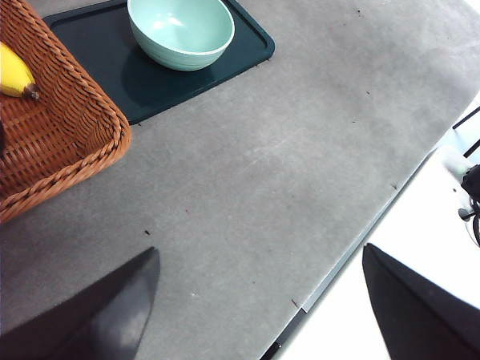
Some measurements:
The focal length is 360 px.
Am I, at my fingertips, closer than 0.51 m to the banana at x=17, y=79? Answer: yes
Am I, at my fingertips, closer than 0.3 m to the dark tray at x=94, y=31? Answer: no
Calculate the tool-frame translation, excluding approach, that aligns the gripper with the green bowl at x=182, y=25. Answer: left by 0.106 m, up by 0.079 m
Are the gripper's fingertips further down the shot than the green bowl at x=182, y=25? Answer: yes
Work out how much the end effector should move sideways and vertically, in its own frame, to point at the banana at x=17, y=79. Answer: left by 0.217 m, up by 0.031 m
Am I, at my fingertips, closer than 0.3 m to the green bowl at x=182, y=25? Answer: no
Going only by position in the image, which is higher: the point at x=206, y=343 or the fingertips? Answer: the fingertips
